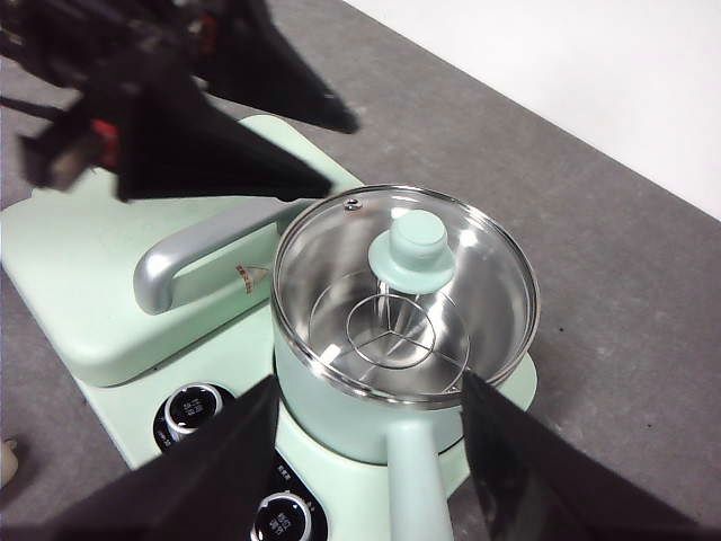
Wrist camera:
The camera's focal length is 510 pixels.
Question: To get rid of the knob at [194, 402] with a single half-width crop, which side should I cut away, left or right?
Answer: left

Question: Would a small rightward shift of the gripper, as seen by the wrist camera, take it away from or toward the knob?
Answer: away from

